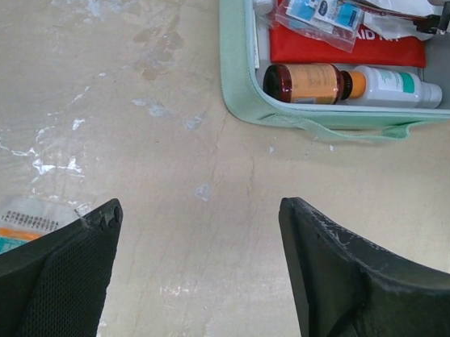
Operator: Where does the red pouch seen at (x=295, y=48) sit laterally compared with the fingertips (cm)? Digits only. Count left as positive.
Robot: -8.0
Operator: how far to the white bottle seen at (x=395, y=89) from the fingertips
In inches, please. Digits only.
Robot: 11.1
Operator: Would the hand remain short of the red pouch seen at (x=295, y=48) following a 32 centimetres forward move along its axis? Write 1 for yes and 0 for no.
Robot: 0
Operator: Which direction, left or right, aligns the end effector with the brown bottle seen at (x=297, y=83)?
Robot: right
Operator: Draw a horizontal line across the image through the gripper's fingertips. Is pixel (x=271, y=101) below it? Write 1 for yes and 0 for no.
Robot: 0
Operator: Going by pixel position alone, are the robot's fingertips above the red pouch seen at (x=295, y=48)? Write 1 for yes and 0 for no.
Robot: 0
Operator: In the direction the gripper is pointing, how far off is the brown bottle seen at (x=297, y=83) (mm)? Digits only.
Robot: 178
